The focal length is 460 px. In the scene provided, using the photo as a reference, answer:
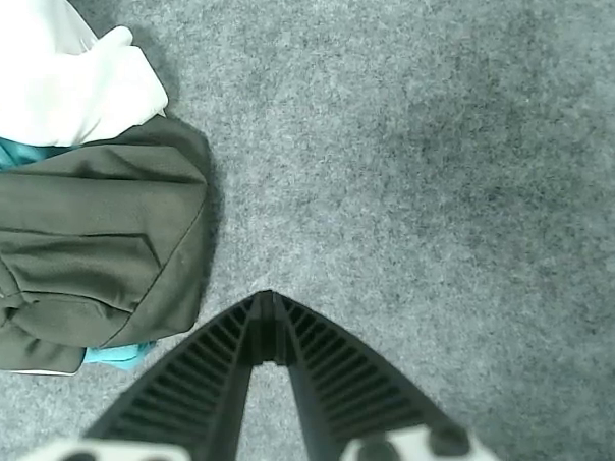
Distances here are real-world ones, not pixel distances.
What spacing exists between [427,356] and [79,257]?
168 millimetres

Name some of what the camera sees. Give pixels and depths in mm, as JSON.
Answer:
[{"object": "crumpled dark olive shirt", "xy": [89, 245], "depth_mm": 203}, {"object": "white shirt", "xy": [48, 63], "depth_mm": 198}]

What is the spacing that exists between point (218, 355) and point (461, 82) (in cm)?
17.9

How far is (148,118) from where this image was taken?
221 mm

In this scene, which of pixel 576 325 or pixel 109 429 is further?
pixel 576 325

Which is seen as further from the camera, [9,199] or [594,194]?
[594,194]

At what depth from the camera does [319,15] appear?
226 mm

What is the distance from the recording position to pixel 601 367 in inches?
8.70

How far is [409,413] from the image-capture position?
8.4 centimetres

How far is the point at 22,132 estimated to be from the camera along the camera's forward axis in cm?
19.9

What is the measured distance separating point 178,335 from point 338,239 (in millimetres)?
99

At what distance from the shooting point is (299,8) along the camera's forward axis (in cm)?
22.7

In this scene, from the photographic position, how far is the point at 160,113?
0.23m

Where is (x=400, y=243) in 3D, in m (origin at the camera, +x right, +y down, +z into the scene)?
(0.046, 0.007, 0.227)

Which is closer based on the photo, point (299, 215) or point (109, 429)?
point (109, 429)

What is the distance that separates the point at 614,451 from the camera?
22.2cm

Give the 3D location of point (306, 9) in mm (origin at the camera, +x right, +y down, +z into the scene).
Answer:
(0, -109, 226)

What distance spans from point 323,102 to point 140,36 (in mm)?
101
